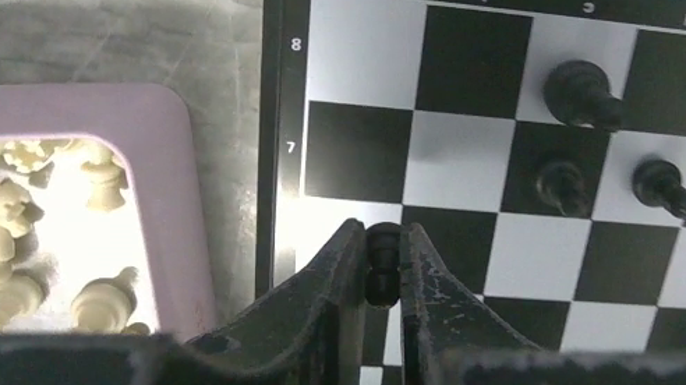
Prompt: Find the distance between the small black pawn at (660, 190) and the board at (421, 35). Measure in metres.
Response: Approximately 0.09 metres.

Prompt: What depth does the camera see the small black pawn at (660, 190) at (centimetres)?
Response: The depth is 19 centimetres.

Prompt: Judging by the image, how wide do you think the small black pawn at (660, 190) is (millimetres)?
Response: Roughly 15 millimetres.

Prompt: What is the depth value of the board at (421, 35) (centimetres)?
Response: About 18 centimetres from the camera.

